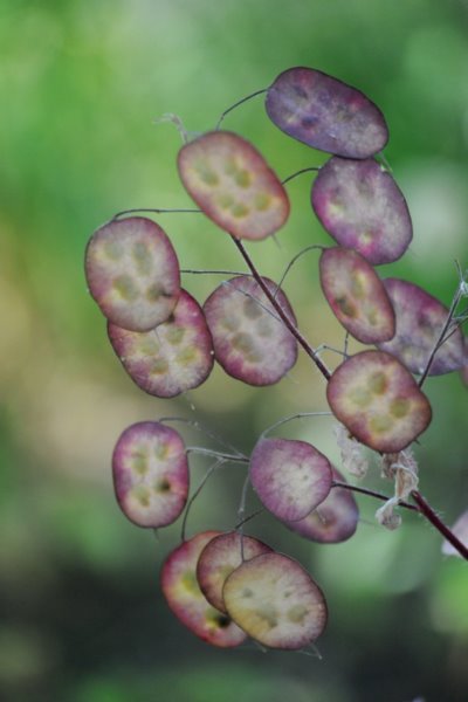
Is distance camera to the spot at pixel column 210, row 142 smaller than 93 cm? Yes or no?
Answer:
yes
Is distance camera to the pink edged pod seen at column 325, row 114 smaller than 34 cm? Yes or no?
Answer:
no
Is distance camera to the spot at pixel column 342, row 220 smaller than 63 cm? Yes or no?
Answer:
yes
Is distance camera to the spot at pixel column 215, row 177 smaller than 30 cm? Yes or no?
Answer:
no
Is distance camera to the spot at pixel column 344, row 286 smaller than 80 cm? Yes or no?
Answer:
yes
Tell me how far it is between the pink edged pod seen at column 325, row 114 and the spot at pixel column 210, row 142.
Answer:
Best guess: 4.8 cm.
